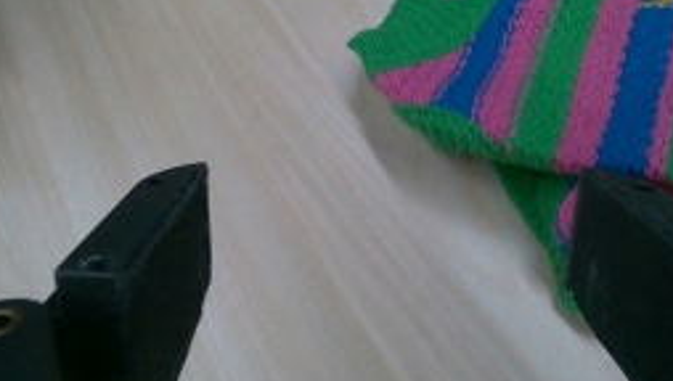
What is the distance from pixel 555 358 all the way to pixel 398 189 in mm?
80

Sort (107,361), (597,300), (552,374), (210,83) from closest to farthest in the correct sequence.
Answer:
(107,361)
(597,300)
(552,374)
(210,83)

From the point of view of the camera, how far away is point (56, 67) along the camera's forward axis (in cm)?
27.3

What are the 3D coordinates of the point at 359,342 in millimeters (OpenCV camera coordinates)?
(8, 53, 205)

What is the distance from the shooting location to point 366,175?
0.230 metres

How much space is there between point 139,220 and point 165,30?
21.8 centimetres

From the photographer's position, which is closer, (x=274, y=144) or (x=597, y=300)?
(x=597, y=300)

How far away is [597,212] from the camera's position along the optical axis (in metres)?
0.093

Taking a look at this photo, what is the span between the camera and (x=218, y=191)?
0.235 meters

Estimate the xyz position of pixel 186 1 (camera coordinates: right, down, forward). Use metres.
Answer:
(-0.074, -0.094, 0.279)

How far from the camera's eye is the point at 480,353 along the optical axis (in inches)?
7.81

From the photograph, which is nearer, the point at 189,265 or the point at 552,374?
the point at 189,265

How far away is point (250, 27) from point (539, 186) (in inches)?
5.82

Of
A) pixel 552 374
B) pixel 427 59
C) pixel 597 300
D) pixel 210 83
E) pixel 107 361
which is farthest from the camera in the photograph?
pixel 210 83

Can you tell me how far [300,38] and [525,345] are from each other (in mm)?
159

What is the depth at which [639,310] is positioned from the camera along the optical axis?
82 millimetres

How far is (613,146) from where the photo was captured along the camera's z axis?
0.606 ft

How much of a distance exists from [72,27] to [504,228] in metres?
0.226

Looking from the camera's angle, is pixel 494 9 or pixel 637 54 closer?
pixel 637 54

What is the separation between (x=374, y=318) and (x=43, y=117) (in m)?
0.176

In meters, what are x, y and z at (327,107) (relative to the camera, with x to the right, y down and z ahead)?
(-0.004, -0.036, 0.244)

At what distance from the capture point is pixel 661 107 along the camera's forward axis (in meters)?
0.186

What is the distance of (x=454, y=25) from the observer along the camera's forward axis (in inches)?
9.21
